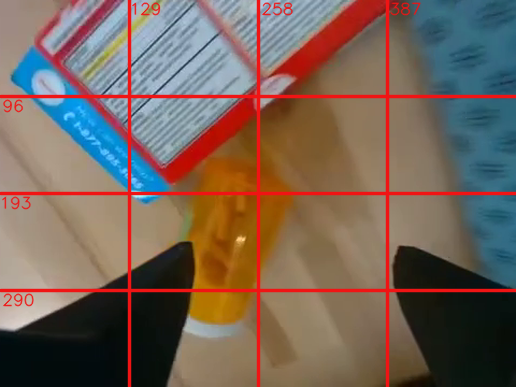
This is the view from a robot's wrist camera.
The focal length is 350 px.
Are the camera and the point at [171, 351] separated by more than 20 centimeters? No.
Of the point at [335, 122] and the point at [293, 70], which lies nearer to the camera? The point at [293, 70].
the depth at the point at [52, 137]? Around 16.6 centimeters.
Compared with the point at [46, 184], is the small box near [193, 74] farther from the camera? No.
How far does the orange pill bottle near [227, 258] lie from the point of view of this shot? Around 14.7 centimeters.
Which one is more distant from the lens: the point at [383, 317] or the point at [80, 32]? The point at [383, 317].
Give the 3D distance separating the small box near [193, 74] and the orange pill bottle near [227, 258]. Around 7.5 centimeters.
